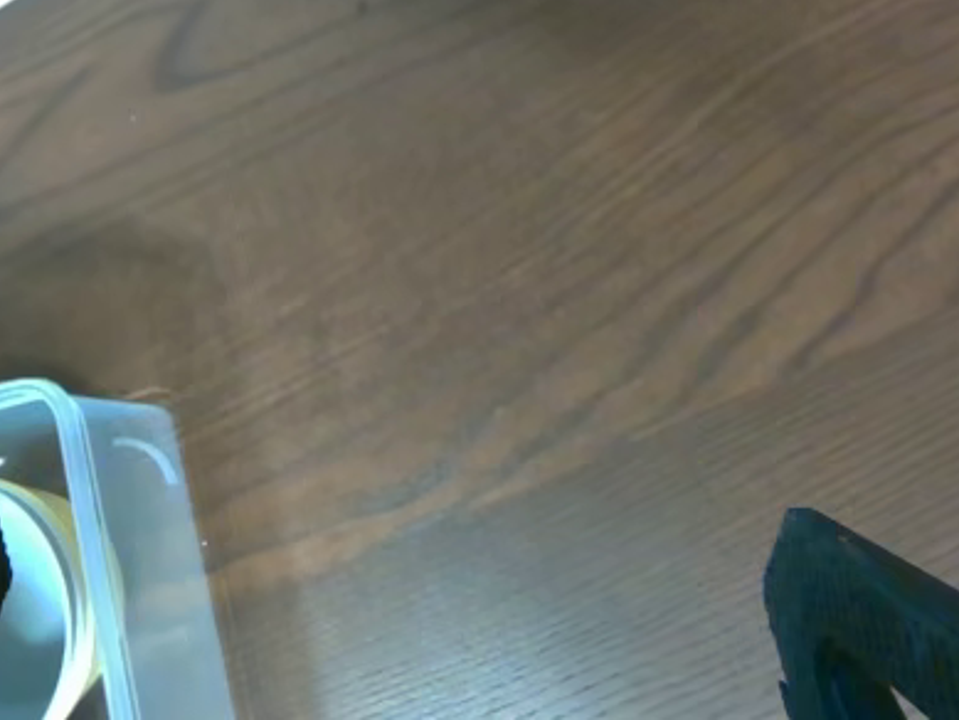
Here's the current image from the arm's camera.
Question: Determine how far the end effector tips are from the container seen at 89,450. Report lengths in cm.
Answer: 22.4

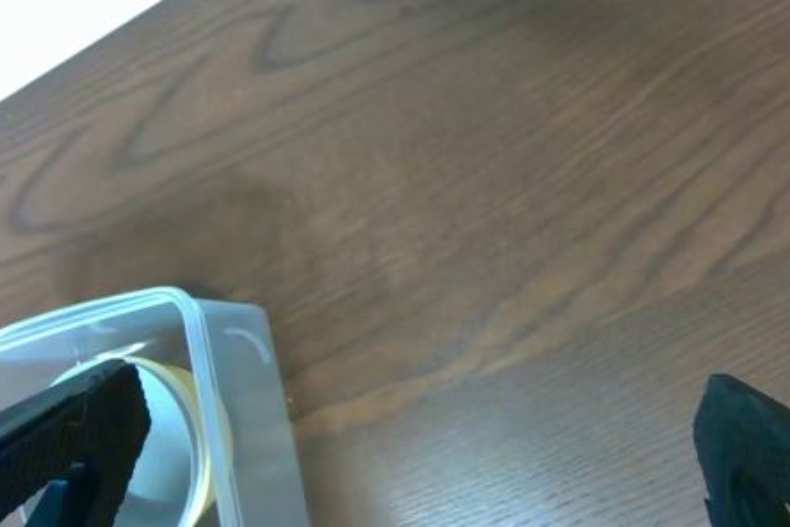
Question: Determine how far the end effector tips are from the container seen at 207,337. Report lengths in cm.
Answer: 22.6

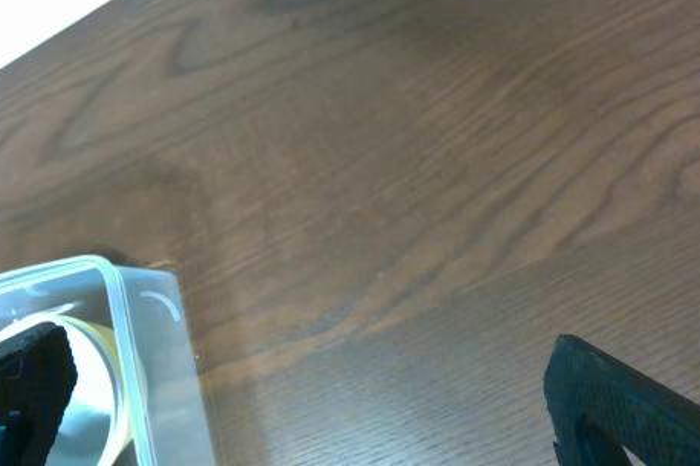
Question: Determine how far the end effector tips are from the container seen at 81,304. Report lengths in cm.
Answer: 33.1

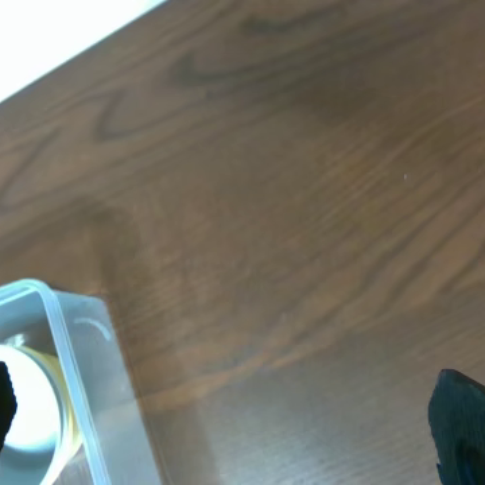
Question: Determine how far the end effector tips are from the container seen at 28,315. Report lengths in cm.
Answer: 30.3

